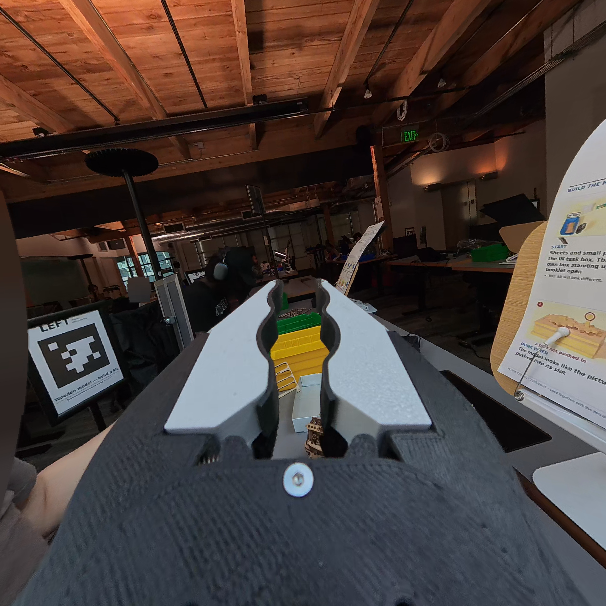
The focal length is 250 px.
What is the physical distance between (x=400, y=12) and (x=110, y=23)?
9.699 ft

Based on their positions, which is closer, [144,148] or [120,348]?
[120,348]

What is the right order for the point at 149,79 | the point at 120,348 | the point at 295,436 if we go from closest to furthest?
1. the point at 295,436
2. the point at 120,348
3. the point at 149,79

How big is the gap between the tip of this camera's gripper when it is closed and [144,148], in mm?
5847

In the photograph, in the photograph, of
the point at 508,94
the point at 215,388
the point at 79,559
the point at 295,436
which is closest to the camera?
the point at 79,559

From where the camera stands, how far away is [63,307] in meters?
4.99

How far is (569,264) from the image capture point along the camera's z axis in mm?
289

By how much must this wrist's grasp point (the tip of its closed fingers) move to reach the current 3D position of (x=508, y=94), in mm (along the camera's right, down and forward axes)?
(3309, -3345, 3937)

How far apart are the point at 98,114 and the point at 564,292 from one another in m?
5.10

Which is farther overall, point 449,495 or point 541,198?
point 541,198

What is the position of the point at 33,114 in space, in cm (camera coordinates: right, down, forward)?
(-309.7, -216.2, 292.0)

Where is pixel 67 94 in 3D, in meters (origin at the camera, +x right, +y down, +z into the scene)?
(-2.794, -2.468, 3.015)

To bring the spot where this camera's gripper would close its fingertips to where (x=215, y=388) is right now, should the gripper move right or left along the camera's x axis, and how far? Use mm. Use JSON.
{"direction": "left", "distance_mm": 24}

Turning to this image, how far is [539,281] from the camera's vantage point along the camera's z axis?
32.2cm

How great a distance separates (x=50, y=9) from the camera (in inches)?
82.93

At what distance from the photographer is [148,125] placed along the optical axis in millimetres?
3272

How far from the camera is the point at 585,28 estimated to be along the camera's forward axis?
320.0 cm

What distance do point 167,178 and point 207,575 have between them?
5.88 m

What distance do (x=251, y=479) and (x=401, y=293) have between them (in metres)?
4.93

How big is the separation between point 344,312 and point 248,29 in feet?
12.72

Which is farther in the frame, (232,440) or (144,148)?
(144,148)

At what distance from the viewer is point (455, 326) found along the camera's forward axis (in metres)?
2.73

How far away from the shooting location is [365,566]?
4.0cm

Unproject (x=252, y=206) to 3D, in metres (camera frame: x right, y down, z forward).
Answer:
(-0.554, -1.067, 2.813)

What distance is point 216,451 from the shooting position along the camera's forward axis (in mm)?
63

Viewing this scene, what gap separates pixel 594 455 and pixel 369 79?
5.13 m

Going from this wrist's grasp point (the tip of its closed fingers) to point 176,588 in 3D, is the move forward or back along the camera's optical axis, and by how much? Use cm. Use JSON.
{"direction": "back", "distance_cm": 11.5}
